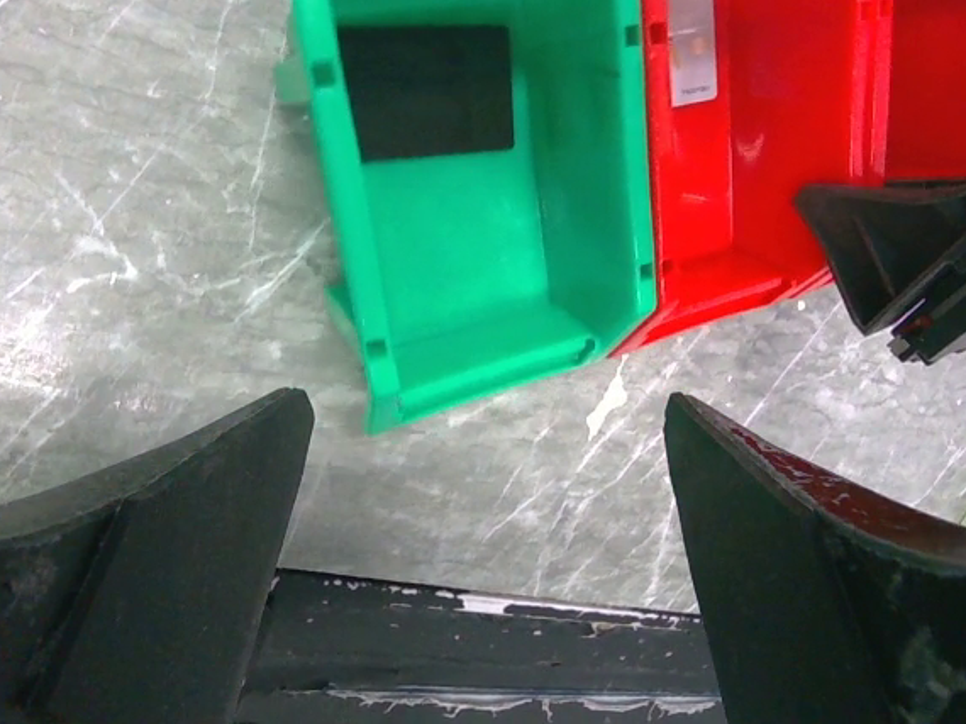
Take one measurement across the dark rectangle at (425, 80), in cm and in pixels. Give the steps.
Physical size ≈ 5.1 cm
Edges: (423, 26), (428, 157)
Size in the image = √((428 - 423)² + (157 - 26)²) = 131 px
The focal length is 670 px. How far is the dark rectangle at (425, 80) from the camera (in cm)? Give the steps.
Distance from the camera = focal length × physical size / size in the image = 670 × 5.1 / 131 = 26.1 cm
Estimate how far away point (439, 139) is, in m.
0.281
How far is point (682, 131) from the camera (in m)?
0.345
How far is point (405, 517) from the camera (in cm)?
34.2
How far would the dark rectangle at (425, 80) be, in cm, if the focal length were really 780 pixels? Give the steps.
Distance from the camera = focal length × physical size / size in the image = 780 × 5.1 / 131 = 30.4 cm
